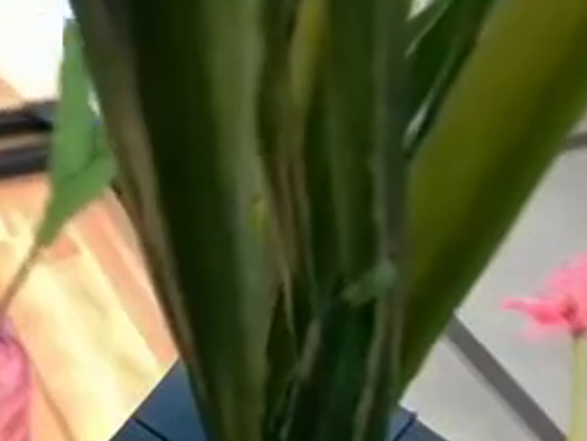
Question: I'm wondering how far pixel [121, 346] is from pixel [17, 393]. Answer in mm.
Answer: approximately 148 mm

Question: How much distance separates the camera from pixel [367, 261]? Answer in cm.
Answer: approximately 6.8 cm

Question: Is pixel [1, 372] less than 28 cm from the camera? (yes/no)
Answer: no

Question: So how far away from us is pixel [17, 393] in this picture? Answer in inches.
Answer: approximately 15.1 in

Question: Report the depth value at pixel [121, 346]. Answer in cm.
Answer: approximately 53.0 cm

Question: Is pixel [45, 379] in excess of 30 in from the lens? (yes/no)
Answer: no

